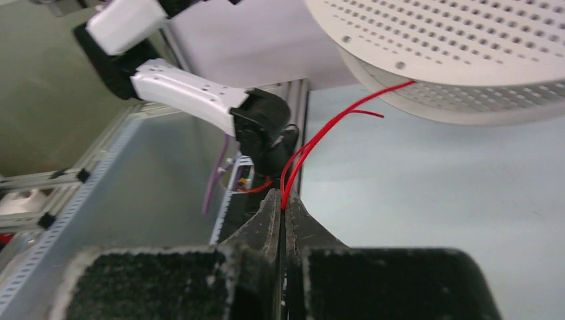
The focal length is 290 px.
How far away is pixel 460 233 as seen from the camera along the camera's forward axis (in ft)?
1.175

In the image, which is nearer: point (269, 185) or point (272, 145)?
point (272, 145)

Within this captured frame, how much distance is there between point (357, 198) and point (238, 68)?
1.569 ft

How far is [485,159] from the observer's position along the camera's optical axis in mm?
426

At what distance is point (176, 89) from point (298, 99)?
307mm

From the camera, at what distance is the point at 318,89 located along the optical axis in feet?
2.459

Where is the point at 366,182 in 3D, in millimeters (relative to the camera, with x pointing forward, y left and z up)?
(453, -128, -33)

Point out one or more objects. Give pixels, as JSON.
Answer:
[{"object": "red cable", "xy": [326, 131]}]

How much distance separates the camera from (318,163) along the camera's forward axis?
1.676 feet

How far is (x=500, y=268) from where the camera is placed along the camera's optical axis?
320mm

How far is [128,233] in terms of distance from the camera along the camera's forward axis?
0.503 metres

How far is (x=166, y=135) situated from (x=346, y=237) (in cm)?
52.4

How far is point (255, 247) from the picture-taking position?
0.246ft

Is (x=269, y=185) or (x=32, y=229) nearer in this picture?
(x=269, y=185)

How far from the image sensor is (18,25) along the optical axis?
1.143 m

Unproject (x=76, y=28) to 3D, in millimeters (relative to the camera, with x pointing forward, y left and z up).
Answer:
(416, 305, 195)

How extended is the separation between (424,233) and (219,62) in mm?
607
